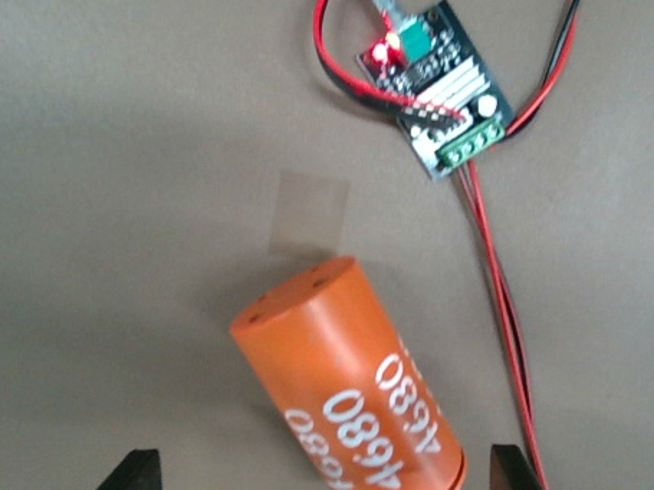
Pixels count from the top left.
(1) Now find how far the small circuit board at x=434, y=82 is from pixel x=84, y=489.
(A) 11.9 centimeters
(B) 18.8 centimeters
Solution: B
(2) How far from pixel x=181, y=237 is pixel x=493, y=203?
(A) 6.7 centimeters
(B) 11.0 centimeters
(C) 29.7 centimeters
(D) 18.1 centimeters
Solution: B
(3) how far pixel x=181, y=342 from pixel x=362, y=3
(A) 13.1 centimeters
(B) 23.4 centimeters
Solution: A
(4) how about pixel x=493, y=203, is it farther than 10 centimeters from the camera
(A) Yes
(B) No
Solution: A
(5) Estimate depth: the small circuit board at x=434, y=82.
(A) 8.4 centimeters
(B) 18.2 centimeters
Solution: B
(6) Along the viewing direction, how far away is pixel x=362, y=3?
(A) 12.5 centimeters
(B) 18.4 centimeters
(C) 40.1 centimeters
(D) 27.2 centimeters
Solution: B
